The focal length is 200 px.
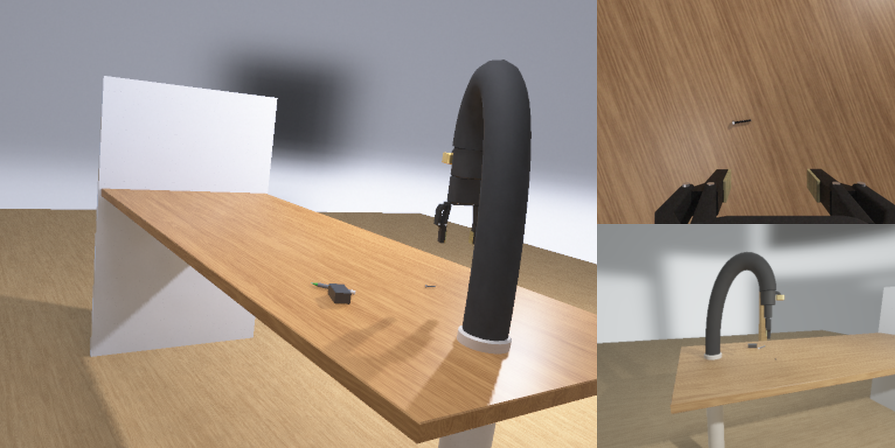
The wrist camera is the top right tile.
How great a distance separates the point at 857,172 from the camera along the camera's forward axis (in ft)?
0.917

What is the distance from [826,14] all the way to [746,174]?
0.829 ft

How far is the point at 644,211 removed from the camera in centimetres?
28.5

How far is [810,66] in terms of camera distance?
283 millimetres

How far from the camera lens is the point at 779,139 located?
282 mm

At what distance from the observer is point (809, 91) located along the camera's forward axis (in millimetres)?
283

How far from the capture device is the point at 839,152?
28.0 centimetres

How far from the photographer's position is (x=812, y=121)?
28.2 centimetres

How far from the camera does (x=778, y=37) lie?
284mm

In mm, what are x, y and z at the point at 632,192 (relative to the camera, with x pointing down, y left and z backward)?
(111, 156, -286)

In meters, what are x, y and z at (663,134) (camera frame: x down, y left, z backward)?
(0.032, 0.114, -0.286)

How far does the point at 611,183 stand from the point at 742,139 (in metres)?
0.190

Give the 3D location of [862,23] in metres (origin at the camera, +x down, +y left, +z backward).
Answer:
(-0.124, -0.166, -0.282)

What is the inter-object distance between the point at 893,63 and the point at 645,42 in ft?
1.149

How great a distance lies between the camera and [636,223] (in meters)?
0.285
